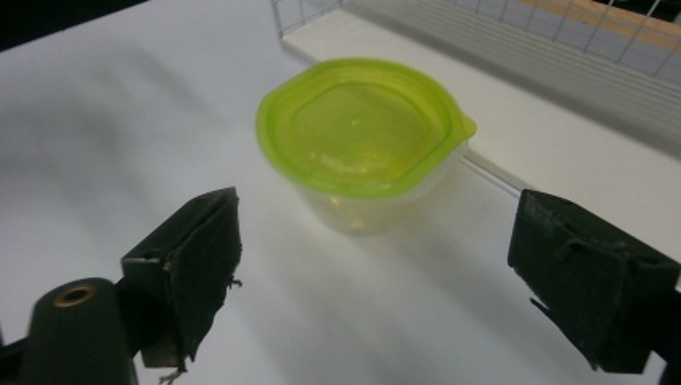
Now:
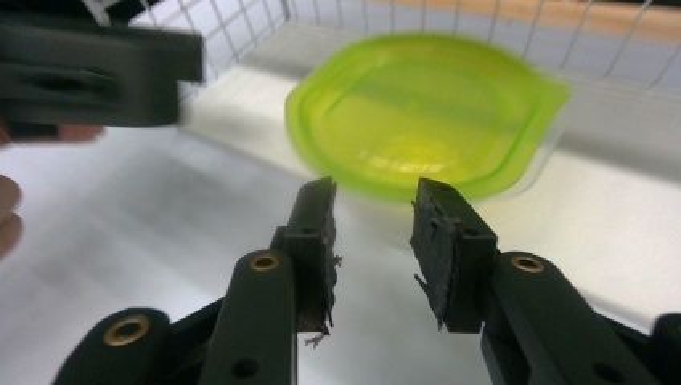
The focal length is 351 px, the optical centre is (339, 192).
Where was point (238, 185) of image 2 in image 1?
hidden
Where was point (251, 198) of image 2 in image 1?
hidden
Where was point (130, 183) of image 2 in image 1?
[240, 77]
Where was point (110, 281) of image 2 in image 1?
[216, 136]
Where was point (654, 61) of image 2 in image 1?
out of view
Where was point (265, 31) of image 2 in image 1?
out of view
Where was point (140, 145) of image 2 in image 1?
[251, 53]
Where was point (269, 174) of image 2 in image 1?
hidden
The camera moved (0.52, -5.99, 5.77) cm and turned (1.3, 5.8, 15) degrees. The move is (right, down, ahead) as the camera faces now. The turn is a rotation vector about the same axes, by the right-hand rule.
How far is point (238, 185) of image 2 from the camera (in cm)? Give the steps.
Same point in image 1: hidden, so can't triangulate
Depth ≈ 23.5 cm
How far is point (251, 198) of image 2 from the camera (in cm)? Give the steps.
Same point in image 1: hidden, so can't triangulate
Depth ≈ 22.7 cm
